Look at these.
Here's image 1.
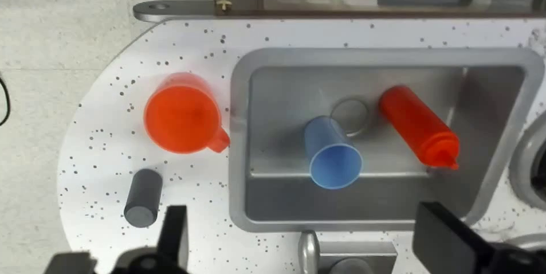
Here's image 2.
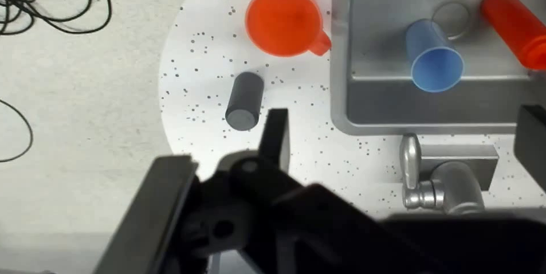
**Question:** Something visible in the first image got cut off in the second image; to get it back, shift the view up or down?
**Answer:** up

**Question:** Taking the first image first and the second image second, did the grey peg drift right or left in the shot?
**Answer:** right

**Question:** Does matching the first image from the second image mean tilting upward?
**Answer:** yes

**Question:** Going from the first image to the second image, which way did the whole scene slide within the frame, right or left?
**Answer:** right

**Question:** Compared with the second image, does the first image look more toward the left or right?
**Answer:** right

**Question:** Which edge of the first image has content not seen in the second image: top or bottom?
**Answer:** top

